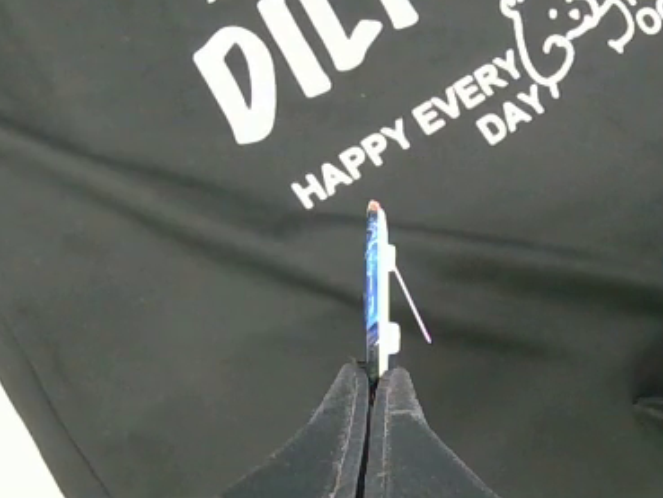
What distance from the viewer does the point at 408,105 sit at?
12.25 inches

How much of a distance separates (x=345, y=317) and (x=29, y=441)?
0.133 m

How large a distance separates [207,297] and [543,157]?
16.0 cm

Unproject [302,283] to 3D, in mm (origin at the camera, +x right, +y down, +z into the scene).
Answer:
(-11, 15, 296)

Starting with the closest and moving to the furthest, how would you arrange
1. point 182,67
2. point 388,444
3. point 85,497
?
point 388,444, point 85,497, point 182,67

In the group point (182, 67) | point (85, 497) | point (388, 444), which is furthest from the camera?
point (182, 67)

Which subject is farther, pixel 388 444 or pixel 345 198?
pixel 345 198

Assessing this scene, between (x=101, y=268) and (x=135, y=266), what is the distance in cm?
1.3

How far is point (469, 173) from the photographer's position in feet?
1.015

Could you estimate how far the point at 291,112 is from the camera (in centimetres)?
30.6

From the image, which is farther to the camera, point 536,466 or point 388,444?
point 536,466

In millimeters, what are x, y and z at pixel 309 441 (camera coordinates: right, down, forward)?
(-3, 28, 101)

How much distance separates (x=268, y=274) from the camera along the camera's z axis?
0.296 m

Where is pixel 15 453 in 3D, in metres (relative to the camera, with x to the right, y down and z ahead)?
(-0.123, 0.080, 0.283)

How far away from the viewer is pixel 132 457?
28.5 centimetres

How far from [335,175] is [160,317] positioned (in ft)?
0.304

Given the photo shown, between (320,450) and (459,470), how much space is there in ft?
0.065

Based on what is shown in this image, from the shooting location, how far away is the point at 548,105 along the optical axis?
316mm

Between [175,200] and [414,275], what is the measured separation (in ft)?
0.339

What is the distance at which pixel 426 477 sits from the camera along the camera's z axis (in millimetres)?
85

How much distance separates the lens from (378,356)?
141 mm

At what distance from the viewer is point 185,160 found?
0.980 feet

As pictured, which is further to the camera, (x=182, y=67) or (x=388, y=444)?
(x=182, y=67)
